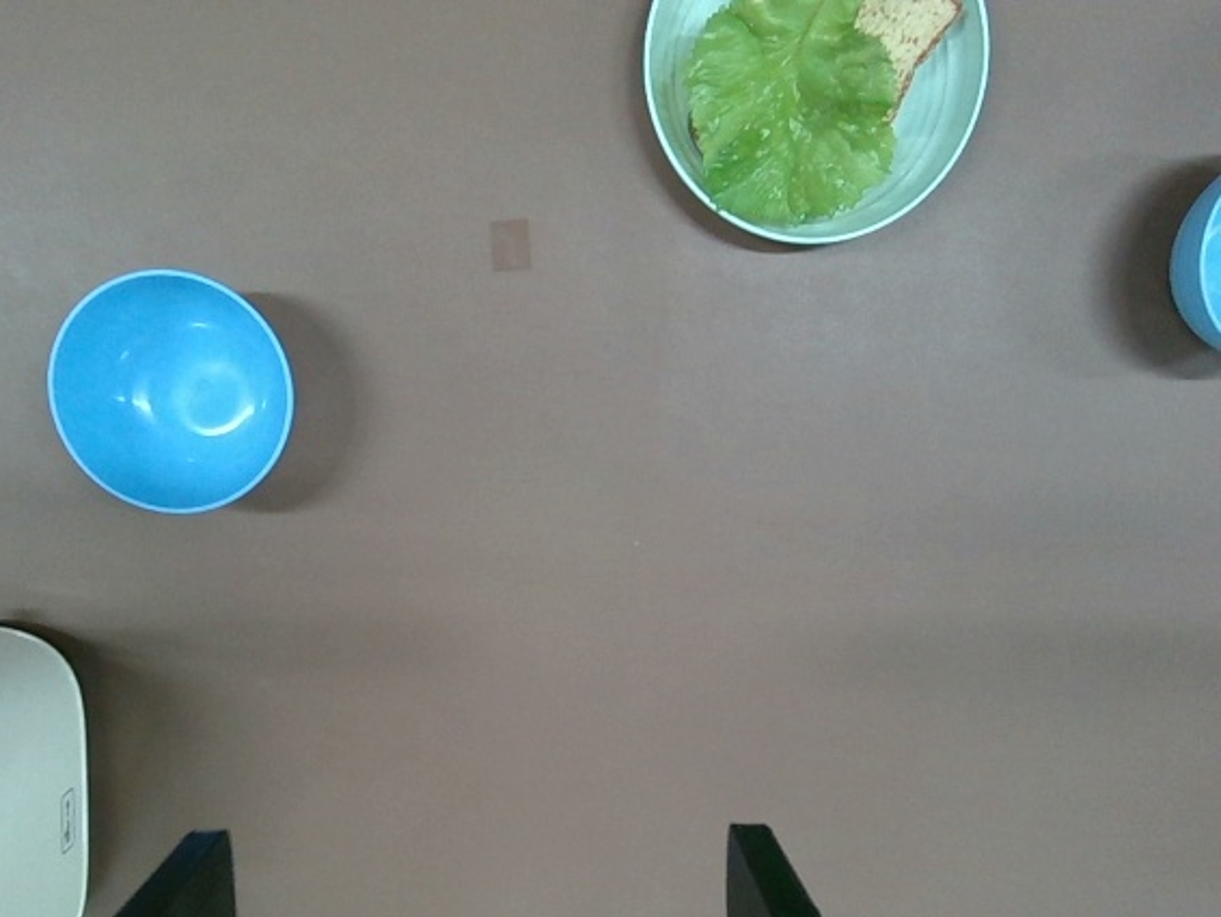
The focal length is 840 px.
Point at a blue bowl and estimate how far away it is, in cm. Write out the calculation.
Pixel: (169, 391)
Endpoints: (171, 270), (171, 512)
Apparent span = 512 - 270 = 242 px
True span ~ 13.4 cm
Depth = focal length * true span / apparent span = 840 * 13.4 / 242 = 46.5 cm
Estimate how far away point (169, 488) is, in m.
0.485
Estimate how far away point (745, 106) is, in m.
0.461
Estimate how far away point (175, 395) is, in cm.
50.5
